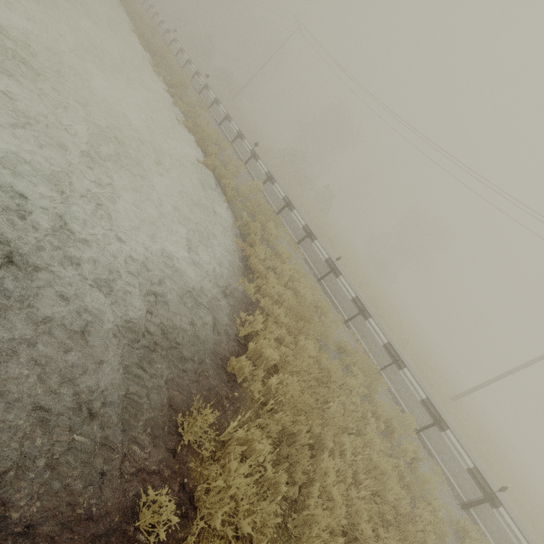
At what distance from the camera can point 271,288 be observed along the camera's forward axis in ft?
22.5

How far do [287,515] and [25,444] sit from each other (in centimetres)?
300

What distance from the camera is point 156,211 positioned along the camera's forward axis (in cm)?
586

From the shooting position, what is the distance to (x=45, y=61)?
6.49m

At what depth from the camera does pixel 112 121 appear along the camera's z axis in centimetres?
721

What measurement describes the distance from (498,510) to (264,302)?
8.65 metres

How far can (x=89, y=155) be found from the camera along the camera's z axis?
5.35 metres

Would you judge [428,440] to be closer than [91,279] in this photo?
No

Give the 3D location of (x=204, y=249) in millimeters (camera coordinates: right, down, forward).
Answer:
(-1566, -522, 6305)

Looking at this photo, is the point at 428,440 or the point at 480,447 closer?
the point at 428,440

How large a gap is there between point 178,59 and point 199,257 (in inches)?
929

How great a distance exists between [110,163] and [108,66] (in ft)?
23.6

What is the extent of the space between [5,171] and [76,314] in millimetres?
2321

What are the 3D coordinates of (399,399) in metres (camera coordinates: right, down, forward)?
(4.35, 4.33, 9.26)

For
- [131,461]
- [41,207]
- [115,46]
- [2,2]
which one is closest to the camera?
[131,461]

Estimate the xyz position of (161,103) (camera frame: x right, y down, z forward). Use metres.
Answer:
(-4.92, -7.54, 12.16)

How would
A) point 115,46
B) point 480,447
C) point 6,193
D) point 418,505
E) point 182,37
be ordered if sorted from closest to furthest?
point 6,193
point 418,505
point 115,46
point 480,447
point 182,37

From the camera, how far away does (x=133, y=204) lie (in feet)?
17.6

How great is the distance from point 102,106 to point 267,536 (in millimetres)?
9674

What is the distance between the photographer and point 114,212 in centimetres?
473

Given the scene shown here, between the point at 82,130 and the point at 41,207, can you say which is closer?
the point at 41,207

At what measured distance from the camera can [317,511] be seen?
10.4ft

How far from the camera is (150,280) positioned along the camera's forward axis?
14.0ft
